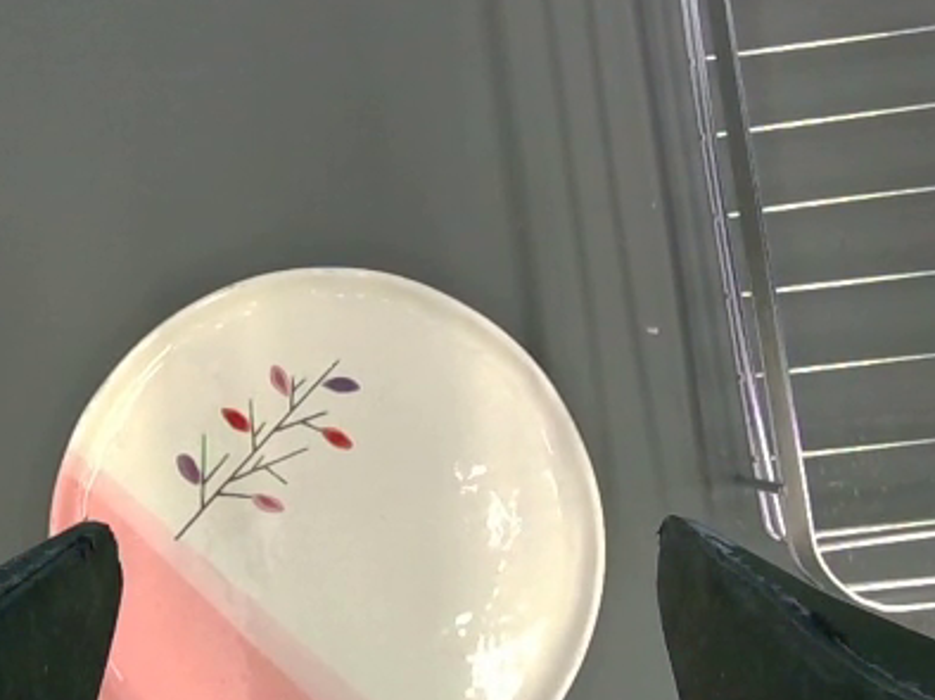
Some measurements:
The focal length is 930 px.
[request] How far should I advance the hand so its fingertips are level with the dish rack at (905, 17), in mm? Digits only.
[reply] 273
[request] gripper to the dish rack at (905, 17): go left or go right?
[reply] right
